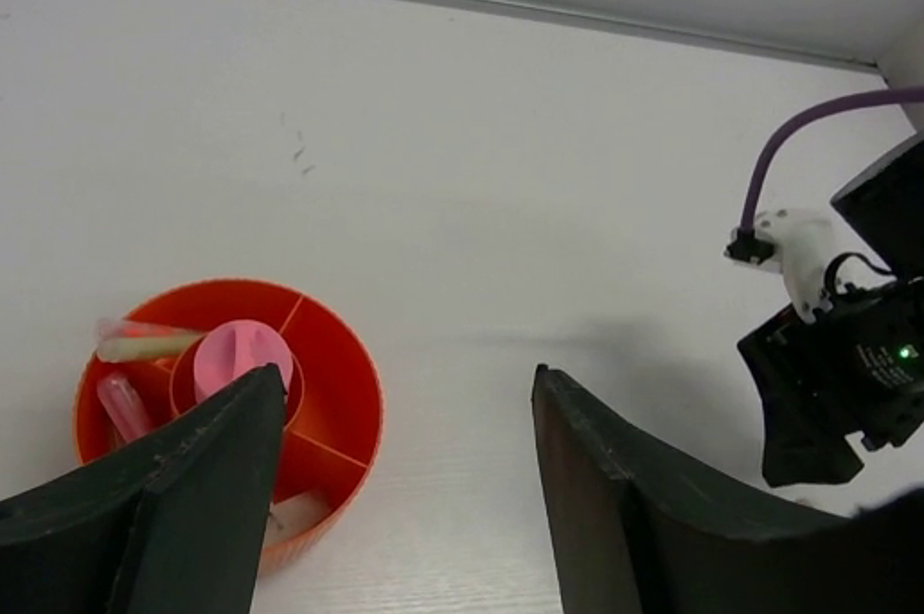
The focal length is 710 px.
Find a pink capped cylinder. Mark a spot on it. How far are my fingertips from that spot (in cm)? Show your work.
Where the fingertips would meet: pixel (406, 383), depth ~ 14.9 cm
Pink capped cylinder: pixel (239, 352), depth ~ 28.9 cm
Forward = object depth - fingertip depth = 28.9 - 14.9 = 14.0 cm
Right of the fingertips ~ -7.4 cm
Down from the fingertips ~ 0.5 cm
Total distance = sqrt(forward**2 + right**2 + down**2) = sqrt(14.0**2 + (-7.4)**2 + 0.5**2) = 15.8 cm
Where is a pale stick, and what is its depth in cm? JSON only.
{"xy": [144, 342], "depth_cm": 33.9}
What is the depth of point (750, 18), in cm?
89.0
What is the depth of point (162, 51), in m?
0.582
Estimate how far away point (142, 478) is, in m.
0.088
